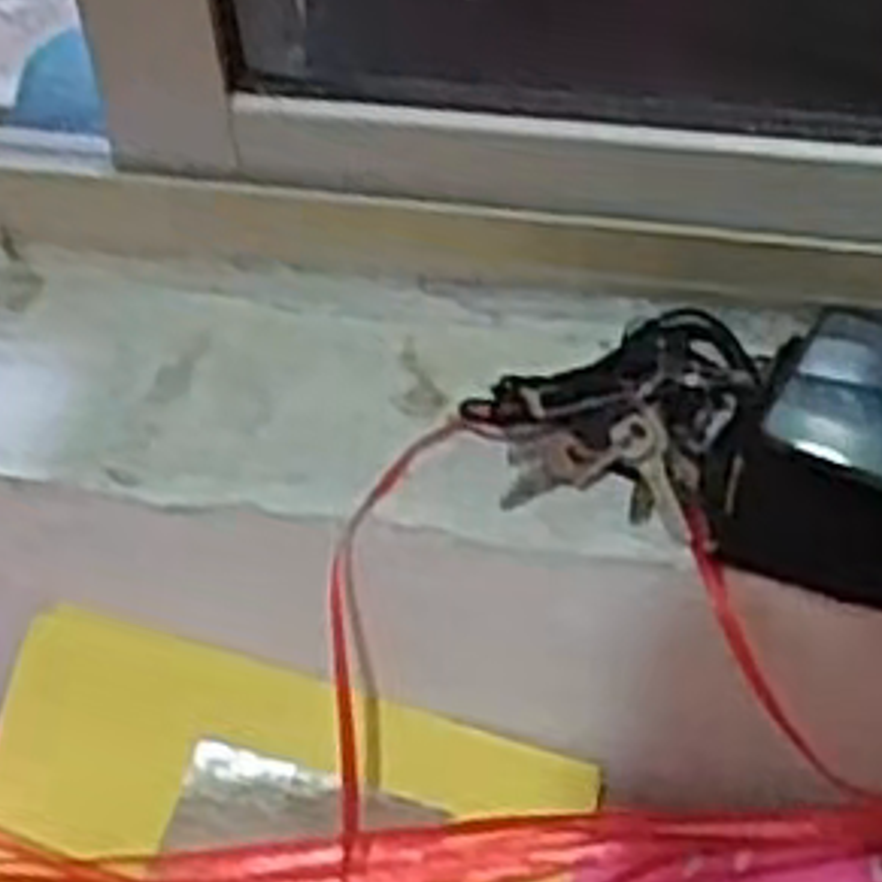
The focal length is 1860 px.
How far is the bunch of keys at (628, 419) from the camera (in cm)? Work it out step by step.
Edge pixels: (460, 402), (751, 400)
Physical span ~ 10.7 cm
Apparent span = sqrt((751 - 460)**2 + (402 - 400)**2) = 291 px
Depth = focal length * physical span / apparent span = 1860 * 10.7 / 291 = 68.4 cm
